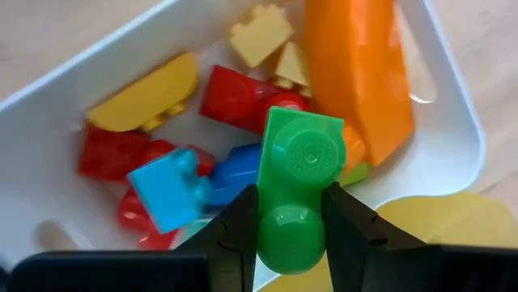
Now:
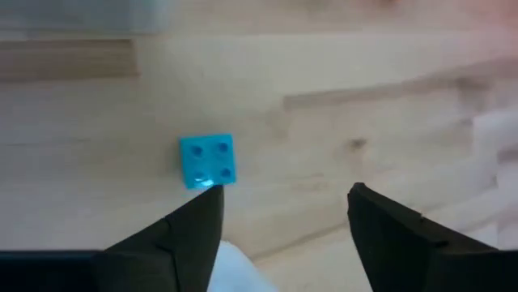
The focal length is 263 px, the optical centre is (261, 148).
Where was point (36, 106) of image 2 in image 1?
out of view
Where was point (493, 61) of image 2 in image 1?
out of view
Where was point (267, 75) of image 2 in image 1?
out of view
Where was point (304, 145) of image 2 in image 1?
out of view
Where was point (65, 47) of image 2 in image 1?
out of view
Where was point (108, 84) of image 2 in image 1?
out of view
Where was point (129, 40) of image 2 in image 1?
out of view
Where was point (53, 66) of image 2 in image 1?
out of view
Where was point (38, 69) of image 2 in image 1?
out of view
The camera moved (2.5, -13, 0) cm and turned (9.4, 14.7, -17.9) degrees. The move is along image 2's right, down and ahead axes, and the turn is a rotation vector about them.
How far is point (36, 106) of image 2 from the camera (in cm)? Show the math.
Match in image 1: out of view, so can't triangulate
Depth ≈ 14.5 cm
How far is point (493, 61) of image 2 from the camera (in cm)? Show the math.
Match in image 1: out of view, so can't triangulate
Depth ≈ 28.0 cm
